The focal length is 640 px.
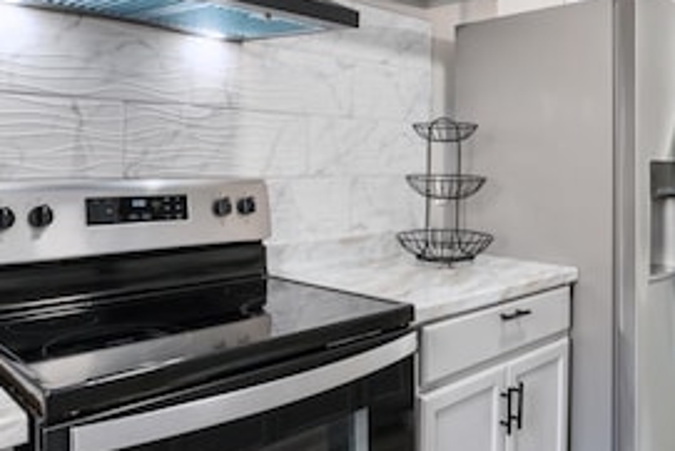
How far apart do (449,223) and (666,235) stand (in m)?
0.77

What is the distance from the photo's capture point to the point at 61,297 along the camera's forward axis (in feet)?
4.88

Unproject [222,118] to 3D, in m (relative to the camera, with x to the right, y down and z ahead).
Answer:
(-0.32, -0.32, 1.85)

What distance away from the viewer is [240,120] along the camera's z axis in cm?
189

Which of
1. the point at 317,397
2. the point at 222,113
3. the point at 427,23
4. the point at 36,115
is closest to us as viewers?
the point at 317,397

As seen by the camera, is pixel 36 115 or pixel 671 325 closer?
pixel 36 115

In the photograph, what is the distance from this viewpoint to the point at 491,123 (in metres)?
2.28

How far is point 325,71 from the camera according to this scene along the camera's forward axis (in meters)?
2.08

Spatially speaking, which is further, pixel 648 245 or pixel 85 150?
pixel 648 245

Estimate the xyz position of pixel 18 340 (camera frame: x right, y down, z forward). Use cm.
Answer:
(-60, 21, 129)

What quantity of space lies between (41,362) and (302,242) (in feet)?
3.34

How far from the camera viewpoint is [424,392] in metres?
1.62

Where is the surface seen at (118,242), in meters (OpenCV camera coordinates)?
(-0.51, 0.03, 1.58)

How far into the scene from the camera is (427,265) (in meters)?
2.17

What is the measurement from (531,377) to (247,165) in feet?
3.47

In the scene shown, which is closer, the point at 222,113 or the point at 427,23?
the point at 222,113

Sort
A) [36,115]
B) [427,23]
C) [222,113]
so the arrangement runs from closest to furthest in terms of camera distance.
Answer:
[36,115] < [222,113] < [427,23]

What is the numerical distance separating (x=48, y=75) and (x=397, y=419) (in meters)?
1.14

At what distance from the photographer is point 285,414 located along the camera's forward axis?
1.25m

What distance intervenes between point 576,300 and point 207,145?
4.15 ft

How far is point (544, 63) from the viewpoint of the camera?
2.08 meters

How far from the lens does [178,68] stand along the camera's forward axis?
5.74 feet

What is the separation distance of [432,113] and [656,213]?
2.92 feet
